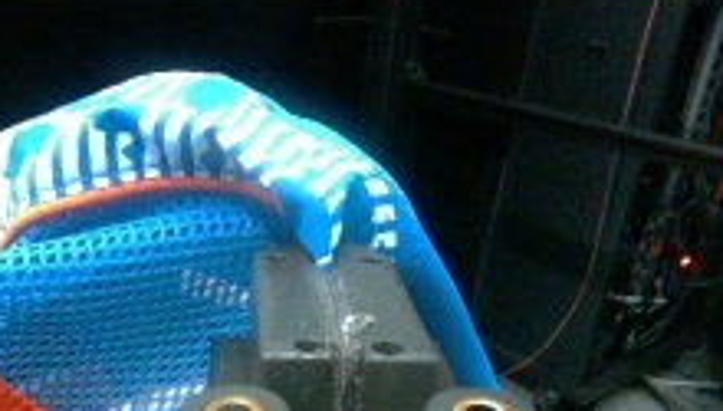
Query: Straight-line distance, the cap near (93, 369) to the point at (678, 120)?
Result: 2107 millimetres
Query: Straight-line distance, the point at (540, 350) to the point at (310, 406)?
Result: 1658 millimetres
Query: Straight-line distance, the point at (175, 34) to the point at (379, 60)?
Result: 449 millimetres
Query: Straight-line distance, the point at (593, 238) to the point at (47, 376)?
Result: 1474 millimetres
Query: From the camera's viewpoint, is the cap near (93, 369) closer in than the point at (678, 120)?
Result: yep
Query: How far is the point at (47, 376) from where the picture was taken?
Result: 128 millimetres
